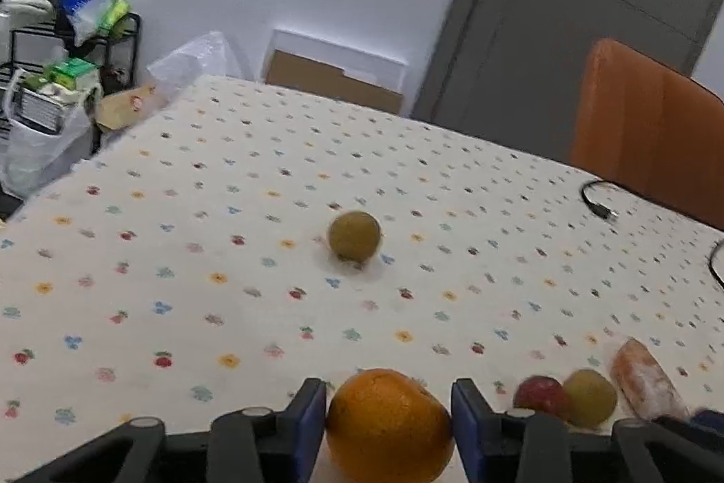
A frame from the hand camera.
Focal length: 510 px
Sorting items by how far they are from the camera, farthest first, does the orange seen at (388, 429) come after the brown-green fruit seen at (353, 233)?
yes
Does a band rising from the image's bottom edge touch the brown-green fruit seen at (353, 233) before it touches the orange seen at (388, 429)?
no
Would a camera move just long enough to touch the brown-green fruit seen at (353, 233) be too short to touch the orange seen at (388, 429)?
no
